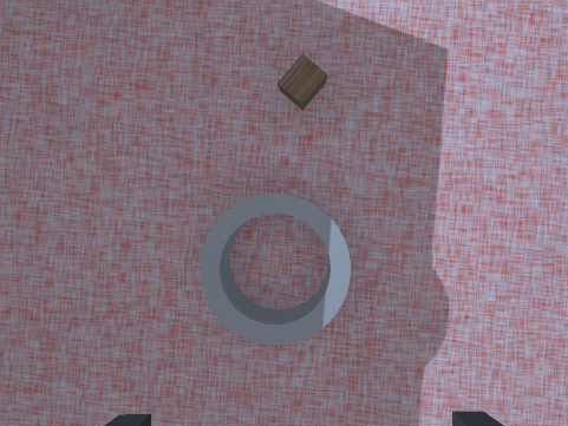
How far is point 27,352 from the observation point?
42.6 centimetres

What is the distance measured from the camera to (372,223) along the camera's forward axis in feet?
1.34

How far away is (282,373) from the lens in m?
0.42

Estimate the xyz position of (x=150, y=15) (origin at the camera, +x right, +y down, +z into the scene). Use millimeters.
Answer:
(-104, -154, 411)

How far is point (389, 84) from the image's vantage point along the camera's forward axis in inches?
15.86

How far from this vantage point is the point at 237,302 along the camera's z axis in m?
0.38

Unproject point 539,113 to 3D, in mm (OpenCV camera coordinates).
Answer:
(197, -76, 398)

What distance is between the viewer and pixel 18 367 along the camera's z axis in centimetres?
42.7

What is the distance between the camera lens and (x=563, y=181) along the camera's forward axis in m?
0.40

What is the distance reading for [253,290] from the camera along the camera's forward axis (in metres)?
0.41

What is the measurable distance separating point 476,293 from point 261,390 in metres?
0.18
